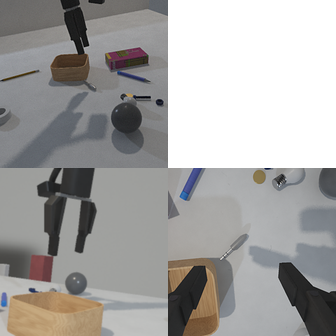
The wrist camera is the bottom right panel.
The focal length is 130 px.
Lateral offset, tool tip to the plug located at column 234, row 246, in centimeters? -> left 1.1 centimeters
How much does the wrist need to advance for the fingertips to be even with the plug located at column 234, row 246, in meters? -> 0.108 meters
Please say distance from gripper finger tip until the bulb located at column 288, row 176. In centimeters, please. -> 17.4 centimeters
